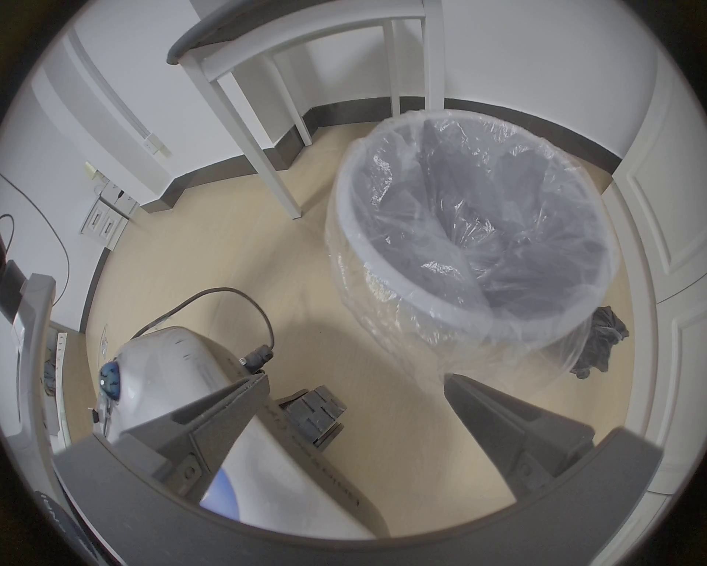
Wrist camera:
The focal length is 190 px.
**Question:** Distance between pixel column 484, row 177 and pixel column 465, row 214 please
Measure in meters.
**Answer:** 0.050 meters

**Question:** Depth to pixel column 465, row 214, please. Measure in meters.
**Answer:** 0.201 meters

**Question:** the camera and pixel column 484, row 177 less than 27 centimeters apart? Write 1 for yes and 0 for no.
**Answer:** 1

